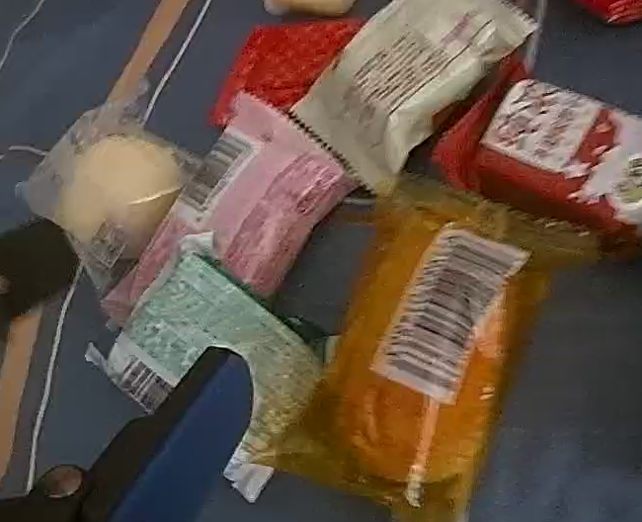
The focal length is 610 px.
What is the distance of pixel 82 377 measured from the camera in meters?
0.262

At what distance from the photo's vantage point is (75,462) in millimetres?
245

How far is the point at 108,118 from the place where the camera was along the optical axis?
0.268 meters

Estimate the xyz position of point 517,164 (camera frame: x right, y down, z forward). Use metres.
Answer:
(0.062, -0.030, 0.184)

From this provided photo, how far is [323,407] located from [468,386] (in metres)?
0.040

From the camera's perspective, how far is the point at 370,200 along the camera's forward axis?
9.15 inches

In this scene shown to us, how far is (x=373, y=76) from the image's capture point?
22.0cm

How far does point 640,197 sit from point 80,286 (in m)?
0.249

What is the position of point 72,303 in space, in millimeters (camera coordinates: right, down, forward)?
(-124, 23, 283)

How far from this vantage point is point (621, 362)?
0.550 ft

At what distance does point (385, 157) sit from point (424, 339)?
84mm

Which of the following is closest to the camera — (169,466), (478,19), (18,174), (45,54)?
(169,466)

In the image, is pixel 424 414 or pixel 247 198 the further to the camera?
pixel 247 198

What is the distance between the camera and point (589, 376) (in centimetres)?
17.1

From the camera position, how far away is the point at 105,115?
10.57 inches

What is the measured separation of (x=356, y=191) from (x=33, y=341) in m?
0.185

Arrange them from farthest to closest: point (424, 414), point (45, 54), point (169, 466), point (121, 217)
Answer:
point (45, 54) → point (121, 217) → point (424, 414) → point (169, 466)

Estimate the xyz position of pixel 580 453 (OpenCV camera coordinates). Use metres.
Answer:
(0.073, 0.059, 0.163)

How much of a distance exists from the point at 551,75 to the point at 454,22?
0.046 metres

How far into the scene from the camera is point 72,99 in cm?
36.1

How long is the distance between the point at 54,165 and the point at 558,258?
8.74 inches

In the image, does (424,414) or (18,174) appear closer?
(424,414)

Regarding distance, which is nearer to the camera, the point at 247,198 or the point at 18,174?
the point at 247,198
